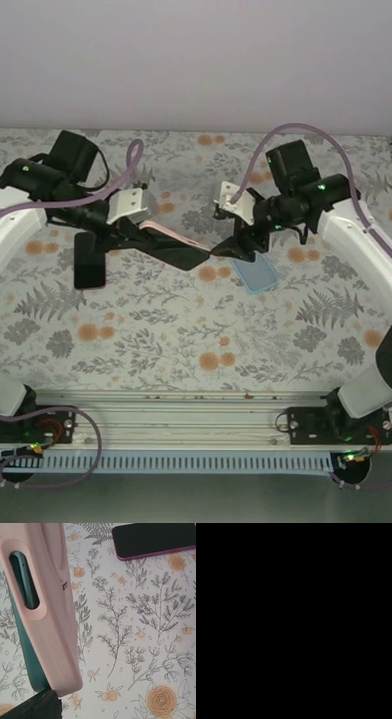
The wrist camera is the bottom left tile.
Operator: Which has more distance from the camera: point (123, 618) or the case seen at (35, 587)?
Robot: Point (123, 618) is farther.
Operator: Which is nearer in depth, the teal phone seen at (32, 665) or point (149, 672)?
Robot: That's the teal phone seen at (32, 665).
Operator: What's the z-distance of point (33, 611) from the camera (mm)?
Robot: That's 85 mm.
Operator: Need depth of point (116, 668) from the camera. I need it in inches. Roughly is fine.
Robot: Somewhere near 12 in.
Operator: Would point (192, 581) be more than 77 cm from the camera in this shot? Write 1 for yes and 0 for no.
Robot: 0
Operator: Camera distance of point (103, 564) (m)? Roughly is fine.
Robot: Roughly 0.37 m.
